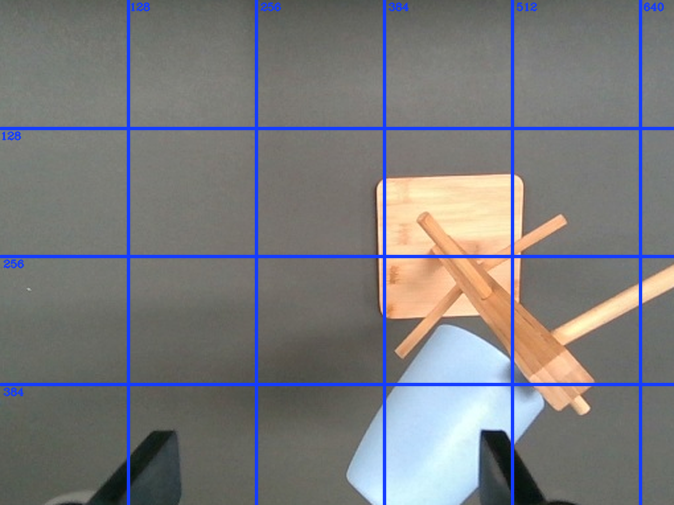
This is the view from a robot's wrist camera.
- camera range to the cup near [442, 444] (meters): 0.268
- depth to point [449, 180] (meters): 0.564
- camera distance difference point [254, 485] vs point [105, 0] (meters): 0.108
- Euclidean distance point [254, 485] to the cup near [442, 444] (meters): 0.461
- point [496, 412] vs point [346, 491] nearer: point [496, 412]
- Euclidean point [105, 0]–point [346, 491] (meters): 0.634
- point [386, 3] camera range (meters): 0.539
